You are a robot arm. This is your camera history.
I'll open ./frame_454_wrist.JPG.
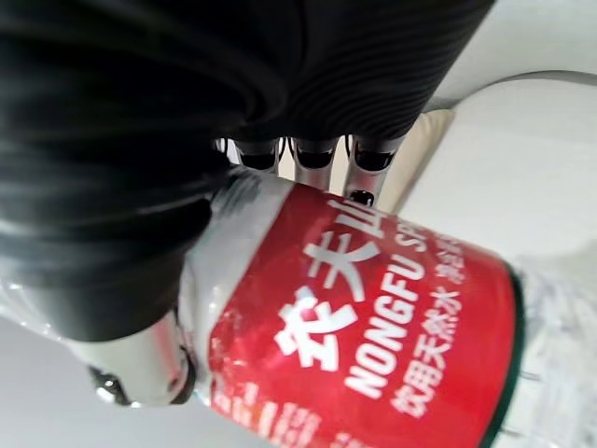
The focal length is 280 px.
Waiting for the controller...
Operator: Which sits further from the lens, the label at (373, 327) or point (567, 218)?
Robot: Point (567, 218).
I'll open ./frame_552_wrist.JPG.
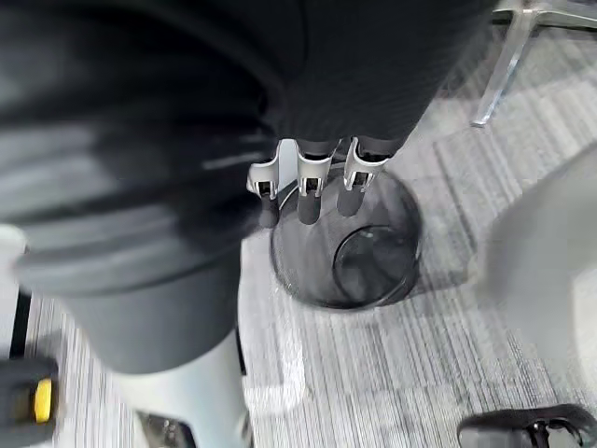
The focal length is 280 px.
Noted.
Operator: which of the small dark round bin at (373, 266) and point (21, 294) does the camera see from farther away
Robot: Point (21, 294).
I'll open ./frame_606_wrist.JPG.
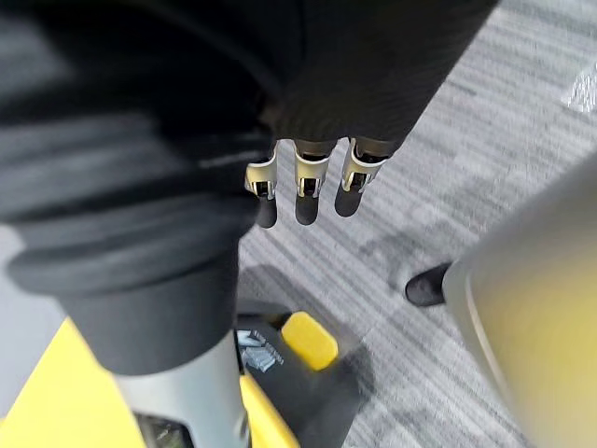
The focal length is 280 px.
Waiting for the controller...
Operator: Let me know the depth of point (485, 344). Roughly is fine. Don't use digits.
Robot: Twelve centimetres.
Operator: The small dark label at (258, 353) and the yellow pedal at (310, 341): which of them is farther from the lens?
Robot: The yellow pedal.
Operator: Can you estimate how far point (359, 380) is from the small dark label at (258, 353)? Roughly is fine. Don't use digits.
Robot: Twenty-nine centimetres.
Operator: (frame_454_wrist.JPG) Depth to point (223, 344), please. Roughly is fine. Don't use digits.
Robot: Eight centimetres.
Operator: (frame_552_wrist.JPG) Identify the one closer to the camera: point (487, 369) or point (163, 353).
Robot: Point (163, 353).
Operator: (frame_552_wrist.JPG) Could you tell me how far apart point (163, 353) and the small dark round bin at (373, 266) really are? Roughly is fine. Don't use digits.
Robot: Fifty-eight centimetres.
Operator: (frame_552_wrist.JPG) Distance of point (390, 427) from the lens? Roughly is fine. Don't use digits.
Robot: Fifty-two centimetres.
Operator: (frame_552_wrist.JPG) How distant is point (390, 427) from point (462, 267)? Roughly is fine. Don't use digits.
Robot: Thirty-two centimetres.
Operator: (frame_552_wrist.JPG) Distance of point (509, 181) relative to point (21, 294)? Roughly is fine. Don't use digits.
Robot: One hundred seventy-five centimetres.
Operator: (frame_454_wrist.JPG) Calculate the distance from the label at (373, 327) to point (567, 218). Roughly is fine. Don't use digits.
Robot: Thirty-five centimetres.
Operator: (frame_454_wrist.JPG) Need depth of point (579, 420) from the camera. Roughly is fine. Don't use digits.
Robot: Six centimetres.
